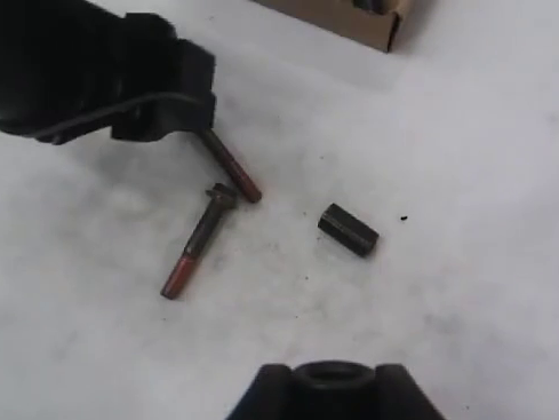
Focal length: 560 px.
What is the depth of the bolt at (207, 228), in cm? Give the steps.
Real span ≈ 7.2 cm
Endpoints: (175, 299), (226, 187)
Span in the image = √((226 - 175)² + (299 - 187)²) = 123 px
Distance from the camera = focal length · real span / span in the image = 560 · 7.2 / 123 = 32.8 cm
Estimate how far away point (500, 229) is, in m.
0.340
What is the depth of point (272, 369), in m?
0.113
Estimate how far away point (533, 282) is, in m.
0.332
